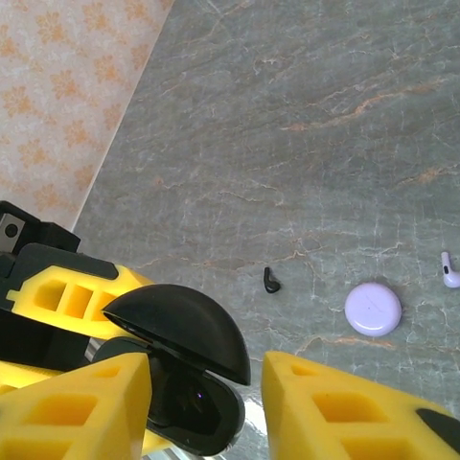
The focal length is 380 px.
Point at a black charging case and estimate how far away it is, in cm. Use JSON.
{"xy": [190, 337], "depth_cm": 9.8}
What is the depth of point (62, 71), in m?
0.70
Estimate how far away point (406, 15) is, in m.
0.42
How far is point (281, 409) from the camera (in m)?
0.07
